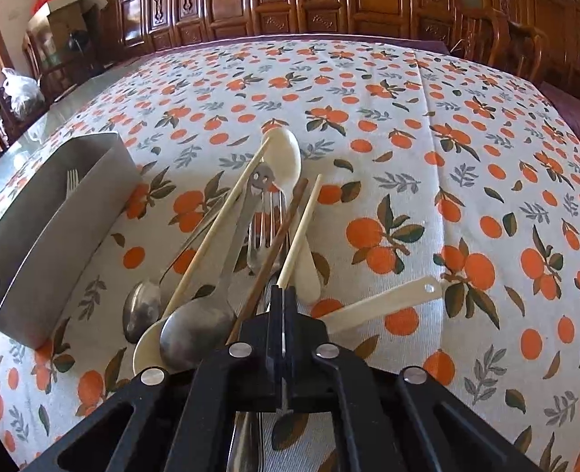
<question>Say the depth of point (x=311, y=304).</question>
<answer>15.3 centimeters.</answer>
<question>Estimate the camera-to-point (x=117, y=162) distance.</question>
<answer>20.6 centimeters.</answer>
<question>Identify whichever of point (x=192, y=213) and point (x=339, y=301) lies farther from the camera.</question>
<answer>Point (x=192, y=213).</answer>
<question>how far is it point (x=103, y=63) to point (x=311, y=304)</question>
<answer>216.5 centimeters.</answer>
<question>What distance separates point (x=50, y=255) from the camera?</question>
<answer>15.0 centimeters.</answer>
